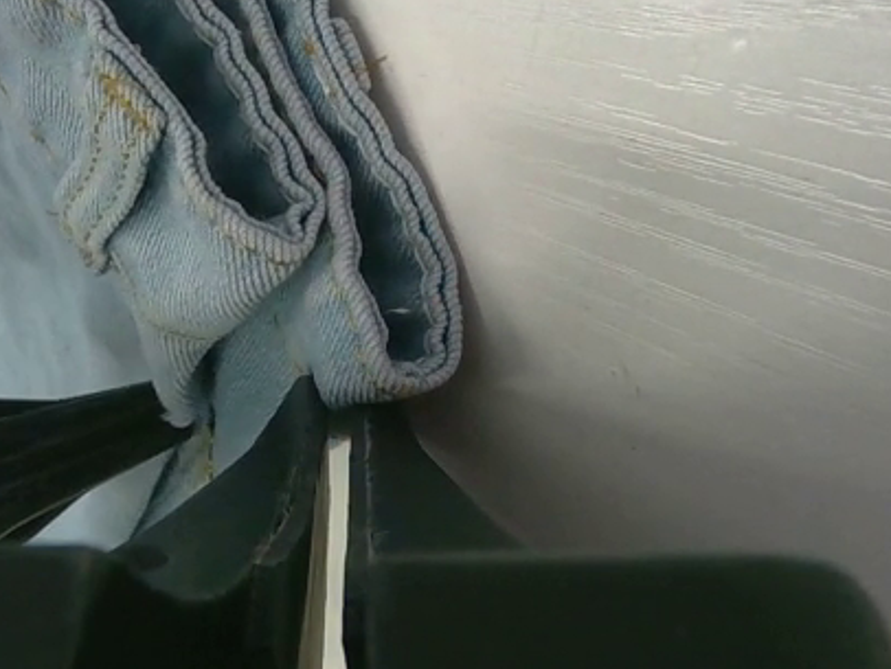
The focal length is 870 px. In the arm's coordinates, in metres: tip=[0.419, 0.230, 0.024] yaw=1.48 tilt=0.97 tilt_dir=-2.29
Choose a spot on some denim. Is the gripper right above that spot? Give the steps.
Denim: at (143, 180)
Going straight down, the gripper lands at: (350, 392)
Gap right in the picture ≈ -0.013 m
Gap up in the picture ≈ 0.040 m
Picture right, in the arm's axes = (cos(yaw), sin(yaw)) = (cos(1.48), sin(1.48)) = (0.091, 0.996)
Picture up, in the arm's axes = (-sin(yaw), cos(yaw)) = (-0.996, 0.091)
Move = gap right × picture right + gap up × picture up = -0.013 × (0.091, 0.996) + 0.040 × (-0.996, 0.091) = (-0.041, -0.009) m
Goal = tip + move = (0.419, 0.230) + (-0.041, -0.009) = (0.378, 0.221) m
Distance to move = √((-0.041)² + (-0.009)²) = 0.042 m
Lined up (within 0.02 m)? 0.042 ≥ 0.02, so no
